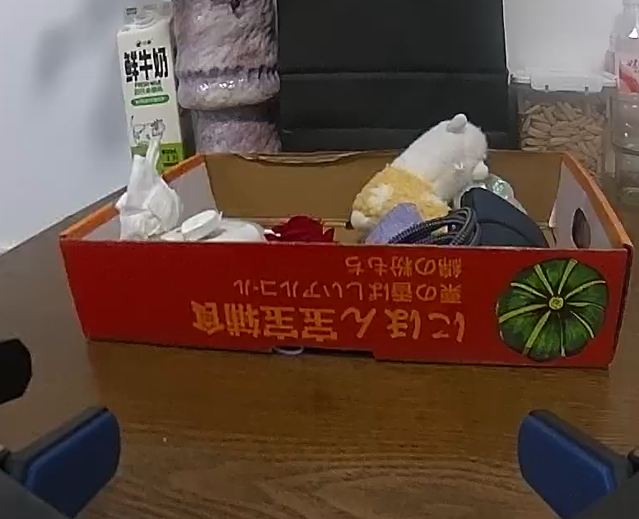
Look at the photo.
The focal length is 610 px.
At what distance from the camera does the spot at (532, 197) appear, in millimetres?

499 millimetres

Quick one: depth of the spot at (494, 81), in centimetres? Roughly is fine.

60 centimetres

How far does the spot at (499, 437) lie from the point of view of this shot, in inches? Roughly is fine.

10 inches

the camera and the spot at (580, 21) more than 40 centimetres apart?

yes

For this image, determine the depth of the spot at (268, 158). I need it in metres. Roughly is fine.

0.54 metres

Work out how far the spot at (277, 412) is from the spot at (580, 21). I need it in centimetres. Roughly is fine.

61 centimetres

